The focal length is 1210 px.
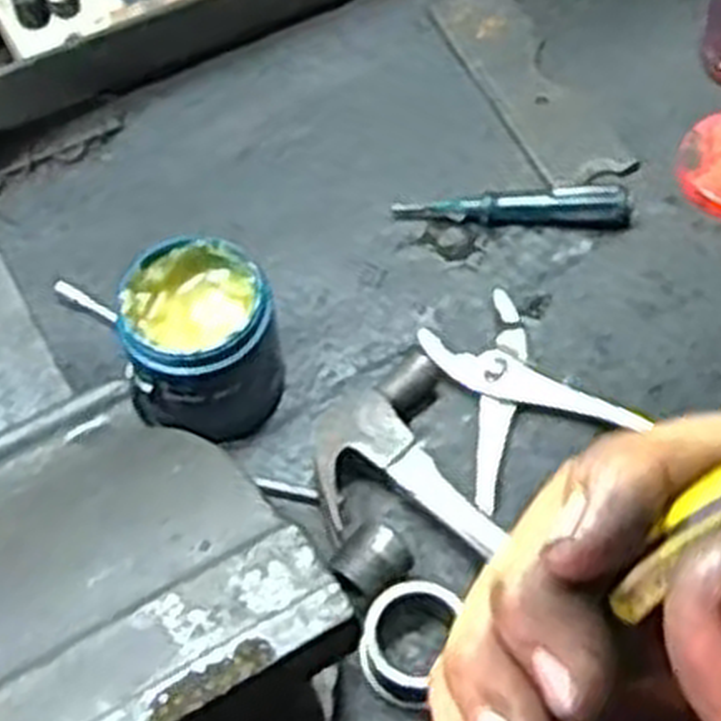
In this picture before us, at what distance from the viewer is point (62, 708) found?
0.430 meters

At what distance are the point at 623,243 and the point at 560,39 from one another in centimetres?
19.6

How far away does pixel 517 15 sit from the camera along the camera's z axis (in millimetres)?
954

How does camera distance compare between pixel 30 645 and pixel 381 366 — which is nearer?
pixel 30 645

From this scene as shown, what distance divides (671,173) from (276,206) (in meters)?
0.294

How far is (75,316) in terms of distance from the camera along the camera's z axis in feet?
2.773

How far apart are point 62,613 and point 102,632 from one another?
2.1 centimetres

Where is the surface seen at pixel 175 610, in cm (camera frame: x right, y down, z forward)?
(-6.8, 9.1, 45.0)

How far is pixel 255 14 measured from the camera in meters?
0.955

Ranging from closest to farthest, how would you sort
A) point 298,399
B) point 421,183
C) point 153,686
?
1. point 153,686
2. point 298,399
3. point 421,183

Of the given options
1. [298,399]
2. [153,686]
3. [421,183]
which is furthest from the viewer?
[421,183]

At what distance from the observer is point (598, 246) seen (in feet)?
2.796

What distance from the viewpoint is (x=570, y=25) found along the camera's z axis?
0.951 metres

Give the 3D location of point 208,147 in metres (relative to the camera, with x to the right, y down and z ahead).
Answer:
(-0.115, -0.162, 0.912)

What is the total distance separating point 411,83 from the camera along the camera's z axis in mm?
926

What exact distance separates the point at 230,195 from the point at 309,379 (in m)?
0.171

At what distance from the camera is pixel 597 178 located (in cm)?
88.0

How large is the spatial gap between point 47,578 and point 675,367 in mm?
469

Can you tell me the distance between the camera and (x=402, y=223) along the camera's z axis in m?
0.869

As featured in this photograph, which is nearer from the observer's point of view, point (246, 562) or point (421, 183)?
point (246, 562)

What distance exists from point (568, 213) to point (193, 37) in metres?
0.331

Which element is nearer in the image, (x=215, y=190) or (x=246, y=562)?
(x=246, y=562)

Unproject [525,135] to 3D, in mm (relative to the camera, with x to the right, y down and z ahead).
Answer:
(125, -170, 900)
